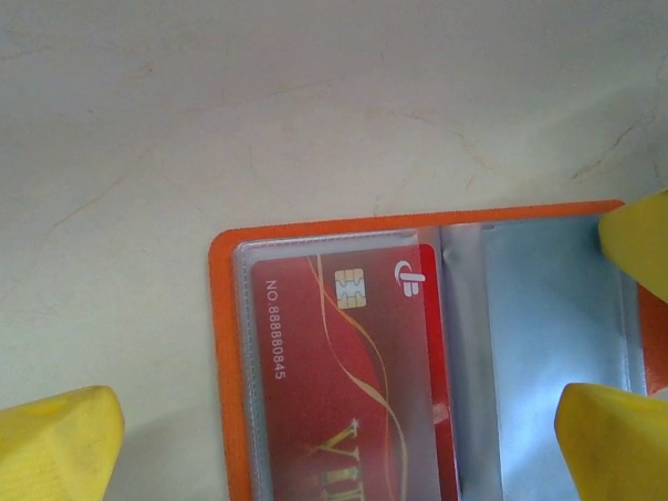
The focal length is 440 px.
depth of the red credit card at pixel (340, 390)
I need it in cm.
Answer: 12.8 centimeters
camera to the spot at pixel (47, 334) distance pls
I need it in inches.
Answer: 4.7 inches
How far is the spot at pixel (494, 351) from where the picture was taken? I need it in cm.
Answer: 13.9 centimeters
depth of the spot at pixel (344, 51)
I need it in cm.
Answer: 13.8 centimeters
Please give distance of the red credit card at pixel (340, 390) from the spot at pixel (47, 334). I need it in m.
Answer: 0.084 meters
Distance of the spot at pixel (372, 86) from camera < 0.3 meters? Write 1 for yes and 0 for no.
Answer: 1
